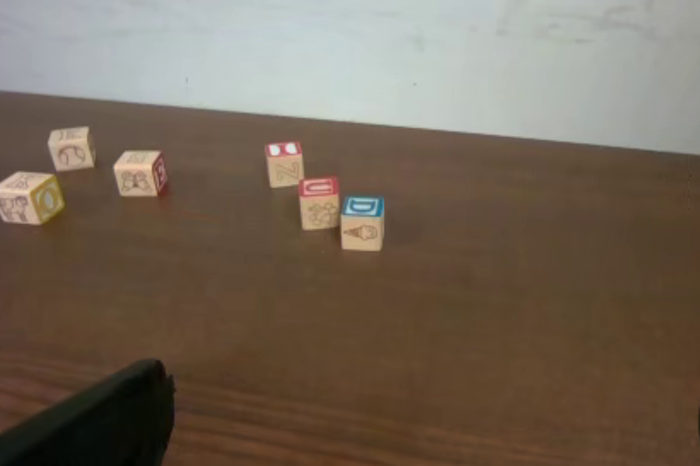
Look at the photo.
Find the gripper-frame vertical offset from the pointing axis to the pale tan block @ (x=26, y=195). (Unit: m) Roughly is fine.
0.11 down
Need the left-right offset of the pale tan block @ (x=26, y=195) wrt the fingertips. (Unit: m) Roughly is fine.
0.31 to the left
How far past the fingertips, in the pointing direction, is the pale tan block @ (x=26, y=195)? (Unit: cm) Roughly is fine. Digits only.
30
